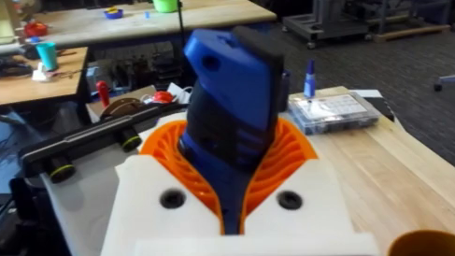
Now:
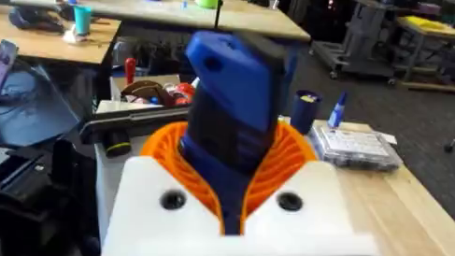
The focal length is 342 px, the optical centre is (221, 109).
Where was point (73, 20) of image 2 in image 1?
[38, 58]
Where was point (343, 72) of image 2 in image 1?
[319, 40]
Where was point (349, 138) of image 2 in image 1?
[326, 104]
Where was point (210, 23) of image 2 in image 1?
[176, 27]
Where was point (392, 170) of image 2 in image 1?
[373, 123]
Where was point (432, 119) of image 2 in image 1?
[415, 63]
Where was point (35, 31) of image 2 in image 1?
[4, 78]
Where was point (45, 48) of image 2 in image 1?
[17, 92]
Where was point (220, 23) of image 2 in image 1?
[186, 24]
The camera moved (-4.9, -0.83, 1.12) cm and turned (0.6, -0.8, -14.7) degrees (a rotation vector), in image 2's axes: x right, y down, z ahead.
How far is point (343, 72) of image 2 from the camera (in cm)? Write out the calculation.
Match in image 1: (319, 40)
Lens distortion: small
Corrected for the turn = (319, 40) rotated by (-0.6, 0.8, 14.7) degrees = (338, 71)
Parallax in x = 338 - 343 = -5 px, too small to triangulate
Depth ≈ 397.9 cm
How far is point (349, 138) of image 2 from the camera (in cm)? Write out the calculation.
Match in image 1: (326, 104)
Lens distortion: small
Corrected for the turn = (326, 104) rotated by (-0.6, 0.8, 14.7) degrees = (329, 135)
Parallax in x = 329 - 349 = -20 px
Pixels from centre = 329 - 221 = 108 px
Depth = (focal length * move right - pixels from centre * move ahead) / parallax = (342 * (-4.9) - 108 * 1.12) / (-20) = (-1675.8 - 120.96) / (-20) = -1796.76 / (-20) = 89.8 cm
